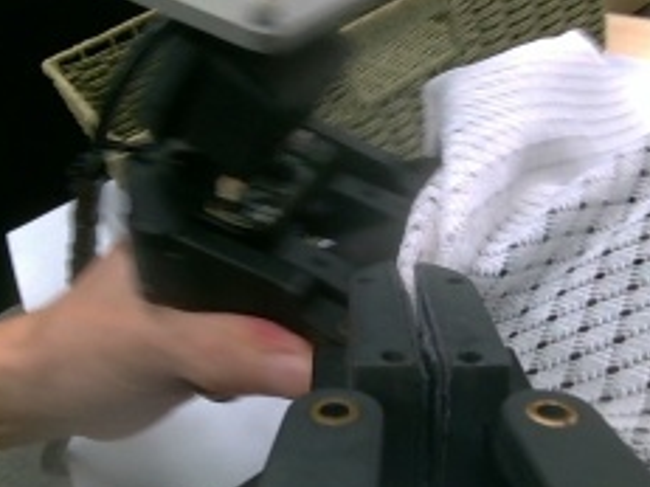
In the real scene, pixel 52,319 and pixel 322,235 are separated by 3.6 inches, point to point.
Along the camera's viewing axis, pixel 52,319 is 7.8 inches out.
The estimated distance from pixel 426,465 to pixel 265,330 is 3.1 inches.
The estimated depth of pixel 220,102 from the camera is 5.4 inches.
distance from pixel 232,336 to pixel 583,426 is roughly 4.1 inches
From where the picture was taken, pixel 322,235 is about 7.2 inches away.
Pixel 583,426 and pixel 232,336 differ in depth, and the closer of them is pixel 583,426.
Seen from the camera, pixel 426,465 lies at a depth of 3.1 inches.
